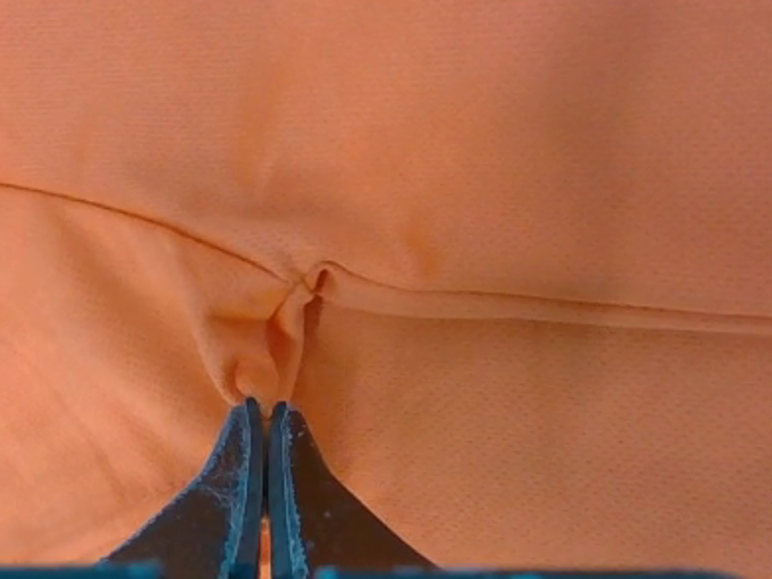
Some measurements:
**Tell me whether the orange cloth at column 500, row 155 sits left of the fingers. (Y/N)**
N.

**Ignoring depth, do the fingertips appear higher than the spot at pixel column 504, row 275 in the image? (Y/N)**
N.

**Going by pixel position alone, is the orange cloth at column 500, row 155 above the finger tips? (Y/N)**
Y.

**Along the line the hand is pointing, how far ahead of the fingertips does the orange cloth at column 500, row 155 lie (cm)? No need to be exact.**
3 centimetres.

